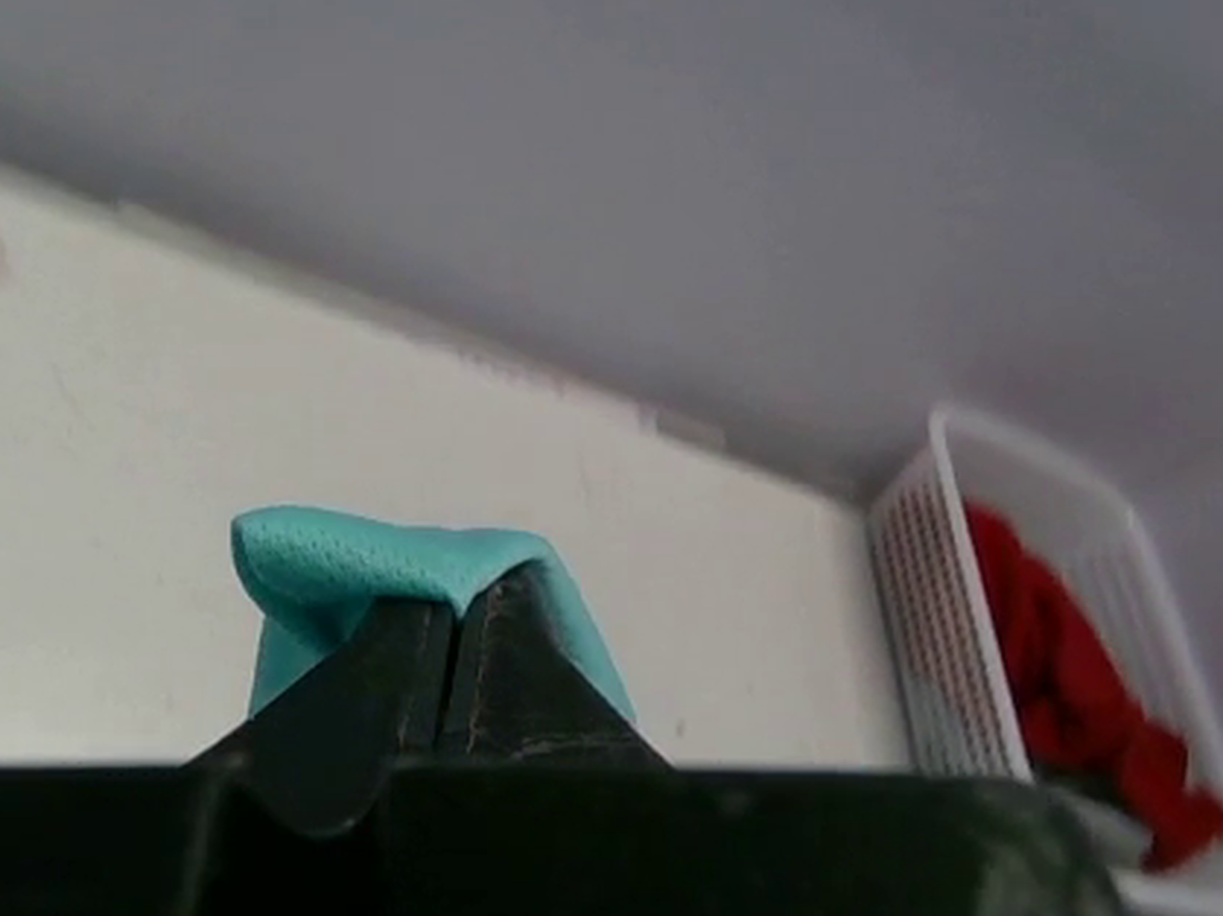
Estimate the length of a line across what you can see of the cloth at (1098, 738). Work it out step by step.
Actual size ≈ 23.1 cm
Endpoints: (984, 588), (1189, 858)
Apparent size = sqrt((1189 - 984)^2 + (858 - 588)^2) = 339 px
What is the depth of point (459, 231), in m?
0.69
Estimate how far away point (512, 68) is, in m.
0.60
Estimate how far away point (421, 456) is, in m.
0.68
